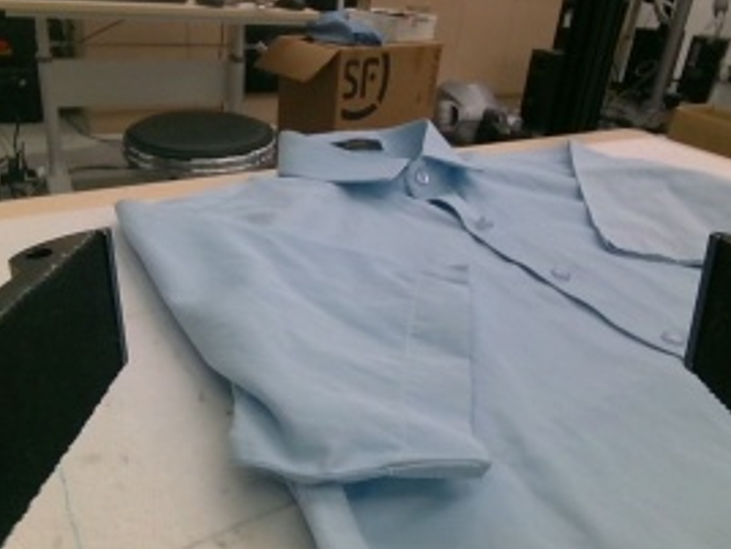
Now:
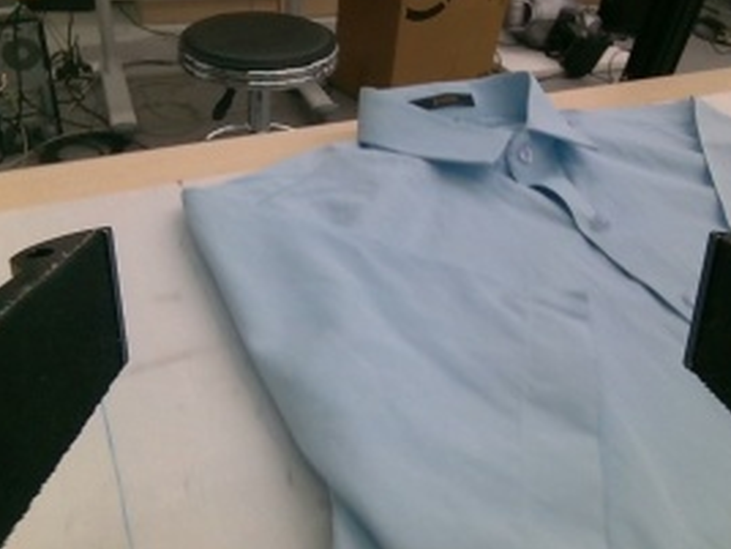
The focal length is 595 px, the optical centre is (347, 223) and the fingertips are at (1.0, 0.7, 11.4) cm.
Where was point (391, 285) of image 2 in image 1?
[298, 263]
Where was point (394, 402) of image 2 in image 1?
[292, 330]
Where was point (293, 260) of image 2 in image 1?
[212, 245]
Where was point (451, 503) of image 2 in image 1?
[336, 388]
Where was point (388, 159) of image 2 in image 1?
[303, 184]
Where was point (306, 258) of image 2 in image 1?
[224, 243]
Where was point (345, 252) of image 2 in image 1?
[259, 241]
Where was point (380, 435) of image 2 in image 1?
[278, 347]
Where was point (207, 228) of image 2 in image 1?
[138, 227]
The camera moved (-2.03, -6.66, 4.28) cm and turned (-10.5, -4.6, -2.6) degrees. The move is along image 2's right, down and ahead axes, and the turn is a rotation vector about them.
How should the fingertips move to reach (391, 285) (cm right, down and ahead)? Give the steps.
In image 1: (298, 263)
Lens distortion: small
Corrected for the turn = (298, 263) rotated by (10.5, 4.6, 2.6) degrees = (347, 152)
Disparity in y = 152 - 285 = -133 px
Pixels from centre = 152 - 223 = -71 px
Depth = (focal length · move down - pixels from centre · move ahead) / disparity = (595 · (-6.66) - (-71) · 4.28) / (-133) = (-3962.7 - (-303.88)) / (-133) = -3658.82 / (-133) = 27.5 cm
Right of the camera = (x - centre x) · depth / focal length = (391 - 347) · 27.5 / 595 = 2.0 cm
Down from the camera = (y - centre y) · depth / focal length = (285 - 223) · 27.5 / 595 = 2.9 cm
Offset = (right, down, depth) - fingertips = (2.0, 2.9, 27.5) - (1.0, 0.7, 11.4) = (1.0, 2.2, 16.1) cm
Would closing now pinch that exact spot? no
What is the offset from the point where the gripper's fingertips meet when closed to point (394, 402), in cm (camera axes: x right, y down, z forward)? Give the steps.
In image 1: (292, 330)
Lens distortion: small
Corrected for the turn = (292, 330) rotated by (10.5, 4.6, 2.6) degrees = (338, 218)
Disparity in y = 218 - 402 = -184 px
Pixels from centre = 218 - 223 = -5 px
Depth = (focal length · move down - pixels from centre · move ahead) / disparity = (595 · (-6.66) - (-5) · 4.28) / (-184) = (-3962.7 - (-21.4)) / (-184) = -3941.3 / (-184) = 21.4 cm
Right of the camera = (x - centre x) · depth / focal length = (394 - 347) · 21.4 / 595 = 1.7 cm
Down from the camera = (y - centre y) · depth / focal length = (402 - 223) · 21.4 / 595 = 6.4 cm
Offset = (right, down, depth) - fingertips = (1.7, 6.4, 21.4) - (1.0, 0.7, 11.4) = (0.7, 5.7, 10.0) cm
Would closing now pinch that exact spot? no
